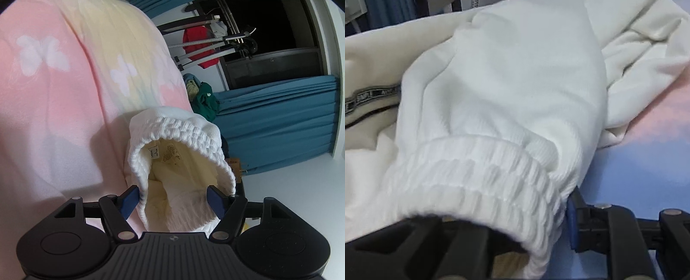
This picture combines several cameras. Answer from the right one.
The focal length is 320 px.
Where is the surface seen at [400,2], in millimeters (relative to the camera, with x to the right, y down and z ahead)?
(-692, -781, 1656)

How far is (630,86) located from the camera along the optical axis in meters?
0.268

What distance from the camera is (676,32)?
281mm

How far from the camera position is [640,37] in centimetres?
30.0

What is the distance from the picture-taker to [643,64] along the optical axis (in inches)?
10.96

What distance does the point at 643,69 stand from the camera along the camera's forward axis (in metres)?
0.275

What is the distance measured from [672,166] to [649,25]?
162 mm

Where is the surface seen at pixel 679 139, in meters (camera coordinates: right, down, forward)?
(0.129, 0.001, 0.233)

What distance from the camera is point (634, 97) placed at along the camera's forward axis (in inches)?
10.21

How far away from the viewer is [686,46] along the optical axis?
10.58 inches

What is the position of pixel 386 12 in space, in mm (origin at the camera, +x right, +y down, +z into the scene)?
(-802, -746, 1703)

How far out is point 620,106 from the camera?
0.829 ft

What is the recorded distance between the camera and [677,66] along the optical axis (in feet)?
0.873
